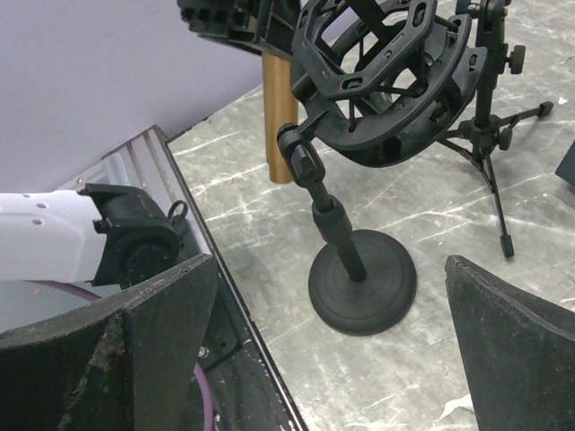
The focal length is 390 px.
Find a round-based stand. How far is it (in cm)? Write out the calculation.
Position in the image: (361, 307)
Edges: (315, 307), (411, 259)
Span in pixels = sqrt((411 - 315)**2 + (307 - 259)**2) = 107 px
Actual span ~ 10.7 cm
Depth = focal length * actual span / span in pixels = 390 * 10.7 / 107 = 39.0 cm
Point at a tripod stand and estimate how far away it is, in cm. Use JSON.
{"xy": [486, 130], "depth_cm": 37.4}
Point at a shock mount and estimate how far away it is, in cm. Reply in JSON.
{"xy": [399, 118], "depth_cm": 16.6}
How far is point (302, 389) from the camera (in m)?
0.36
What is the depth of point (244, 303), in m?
0.42
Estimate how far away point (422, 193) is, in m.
0.44
